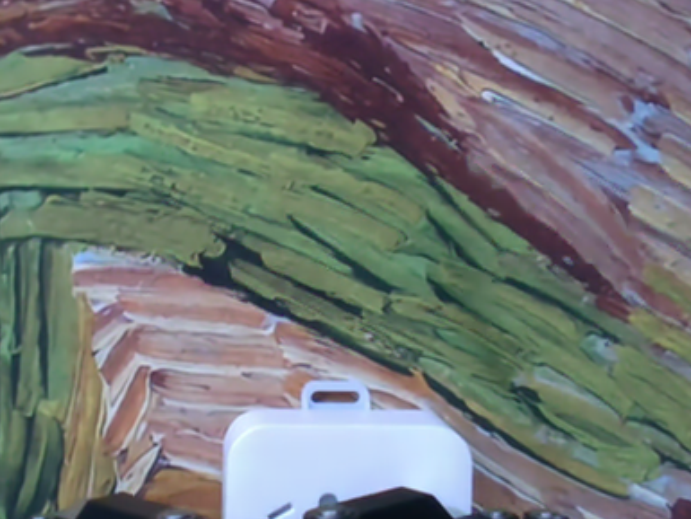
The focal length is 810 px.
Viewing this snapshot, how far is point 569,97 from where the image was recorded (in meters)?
0.284

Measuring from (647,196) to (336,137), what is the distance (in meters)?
0.108

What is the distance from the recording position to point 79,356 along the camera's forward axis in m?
0.256

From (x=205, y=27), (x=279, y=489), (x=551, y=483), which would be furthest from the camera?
(x=551, y=483)

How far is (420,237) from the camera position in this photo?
0.275 meters

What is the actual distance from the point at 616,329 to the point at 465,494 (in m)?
0.082

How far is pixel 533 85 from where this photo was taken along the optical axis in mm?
281

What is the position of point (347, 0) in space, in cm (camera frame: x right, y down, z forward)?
(0.0, -8.5, 27.0)

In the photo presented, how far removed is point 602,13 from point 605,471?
0.509 ft

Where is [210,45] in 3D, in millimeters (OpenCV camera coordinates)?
(-44, -70, 263)

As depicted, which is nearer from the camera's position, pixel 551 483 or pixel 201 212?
pixel 201 212

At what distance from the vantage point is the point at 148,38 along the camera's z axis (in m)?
0.259

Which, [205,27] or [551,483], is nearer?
[205,27]

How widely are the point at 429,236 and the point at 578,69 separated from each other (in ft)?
0.248

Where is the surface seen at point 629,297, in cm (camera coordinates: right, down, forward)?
(9.6, 1.3, 28.8)

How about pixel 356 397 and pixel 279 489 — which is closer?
pixel 279 489

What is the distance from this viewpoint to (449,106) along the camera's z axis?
27.6cm

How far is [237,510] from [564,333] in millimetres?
125

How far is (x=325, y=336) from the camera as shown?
0.885ft

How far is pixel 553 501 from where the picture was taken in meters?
0.283

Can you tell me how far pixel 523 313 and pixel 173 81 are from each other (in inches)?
5.51

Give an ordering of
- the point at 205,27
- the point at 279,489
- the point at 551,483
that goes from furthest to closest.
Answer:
1. the point at 551,483
2. the point at 205,27
3. the point at 279,489

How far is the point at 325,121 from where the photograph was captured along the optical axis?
0.269m
